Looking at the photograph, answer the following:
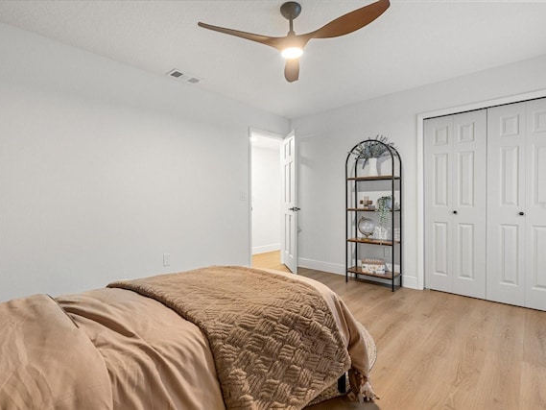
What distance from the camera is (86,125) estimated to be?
8.95ft

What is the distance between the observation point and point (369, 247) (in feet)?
13.2

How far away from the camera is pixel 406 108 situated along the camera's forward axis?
3.67 metres

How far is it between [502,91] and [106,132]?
3.92m

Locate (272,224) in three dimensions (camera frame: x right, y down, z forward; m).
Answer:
(-0.02, 0.41, 6.48)

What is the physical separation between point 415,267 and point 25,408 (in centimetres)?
374

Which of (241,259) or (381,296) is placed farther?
(241,259)

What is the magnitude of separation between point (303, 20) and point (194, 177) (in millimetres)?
2031

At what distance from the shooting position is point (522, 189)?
298 cm

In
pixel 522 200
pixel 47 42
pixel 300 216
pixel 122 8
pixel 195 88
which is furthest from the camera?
pixel 300 216

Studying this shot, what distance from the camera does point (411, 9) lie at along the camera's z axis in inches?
84.2

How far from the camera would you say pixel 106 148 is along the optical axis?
2864mm

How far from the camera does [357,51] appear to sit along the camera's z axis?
272 centimetres

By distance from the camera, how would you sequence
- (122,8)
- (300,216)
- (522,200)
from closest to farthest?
(122,8), (522,200), (300,216)

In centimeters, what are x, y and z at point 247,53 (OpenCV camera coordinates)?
(-24, -139, 276)

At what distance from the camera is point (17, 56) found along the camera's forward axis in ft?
7.77

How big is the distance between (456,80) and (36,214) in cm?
427

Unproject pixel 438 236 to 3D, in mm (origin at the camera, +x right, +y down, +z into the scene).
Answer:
(1906, 366, 3509)

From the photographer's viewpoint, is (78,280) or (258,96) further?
(258,96)

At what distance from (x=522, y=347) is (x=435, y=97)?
257 centimetres

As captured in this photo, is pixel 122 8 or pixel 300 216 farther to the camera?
pixel 300 216

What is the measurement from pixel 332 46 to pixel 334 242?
262 centimetres

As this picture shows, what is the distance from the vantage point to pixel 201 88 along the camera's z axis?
11.8ft
